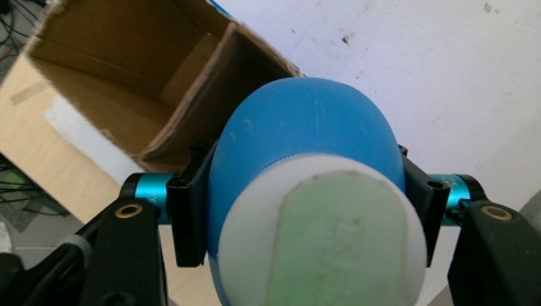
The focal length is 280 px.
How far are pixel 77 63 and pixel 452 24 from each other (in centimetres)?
35.0

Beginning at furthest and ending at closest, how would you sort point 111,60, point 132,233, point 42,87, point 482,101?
point 42,87
point 482,101
point 111,60
point 132,233

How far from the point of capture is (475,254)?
68 millimetres

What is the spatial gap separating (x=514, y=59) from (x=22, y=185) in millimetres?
1430

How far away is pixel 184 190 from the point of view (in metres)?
0.080

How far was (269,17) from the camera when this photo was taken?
1.013 ft

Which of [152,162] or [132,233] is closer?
[132,233]

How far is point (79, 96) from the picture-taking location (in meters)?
0.182

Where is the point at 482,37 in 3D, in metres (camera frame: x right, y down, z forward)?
(0.219, -0.120, 0.284)

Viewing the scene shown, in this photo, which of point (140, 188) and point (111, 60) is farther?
point (111, 60)

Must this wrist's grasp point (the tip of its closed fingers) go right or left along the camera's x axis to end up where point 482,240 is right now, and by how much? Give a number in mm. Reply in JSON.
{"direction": "right", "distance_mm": 41}

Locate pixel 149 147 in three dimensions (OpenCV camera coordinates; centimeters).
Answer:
(-7.1, -0.3, 16.2)

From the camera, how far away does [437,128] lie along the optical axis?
0.967 ft

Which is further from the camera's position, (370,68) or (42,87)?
(42,87)

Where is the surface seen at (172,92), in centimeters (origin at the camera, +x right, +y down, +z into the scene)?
(-11.4, -7.1, 32.3)

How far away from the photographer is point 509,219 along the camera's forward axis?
71 millimetres

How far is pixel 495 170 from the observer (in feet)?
0.953

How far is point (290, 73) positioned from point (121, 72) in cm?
17.5

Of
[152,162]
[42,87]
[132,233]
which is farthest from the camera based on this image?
[42,87]

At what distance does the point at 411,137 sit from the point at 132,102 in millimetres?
281

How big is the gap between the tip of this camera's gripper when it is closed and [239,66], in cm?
11.0

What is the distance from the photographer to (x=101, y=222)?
0.068 meters

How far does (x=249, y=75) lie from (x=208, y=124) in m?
0.052

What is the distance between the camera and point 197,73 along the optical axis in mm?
317

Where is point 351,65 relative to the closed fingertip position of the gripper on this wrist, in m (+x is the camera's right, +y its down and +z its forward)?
(0.078, -0.103, 0.188)

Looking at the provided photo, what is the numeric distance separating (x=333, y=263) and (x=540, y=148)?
351 millimetres

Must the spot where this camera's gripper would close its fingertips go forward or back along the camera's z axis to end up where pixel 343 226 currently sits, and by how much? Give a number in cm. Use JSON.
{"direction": "back", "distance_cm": 5.7}
